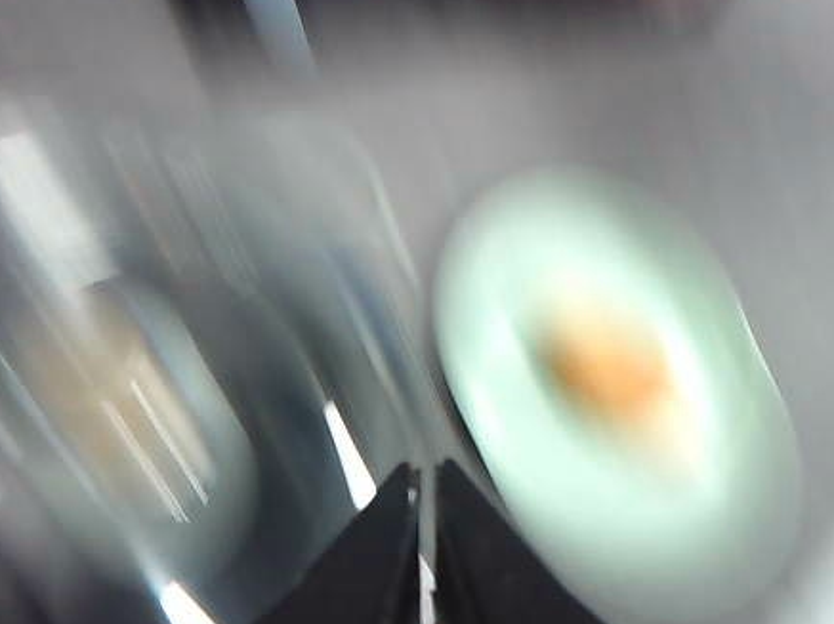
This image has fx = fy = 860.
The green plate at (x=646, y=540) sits 51 centimeters from the camera.
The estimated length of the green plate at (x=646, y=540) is 30 centimeters.
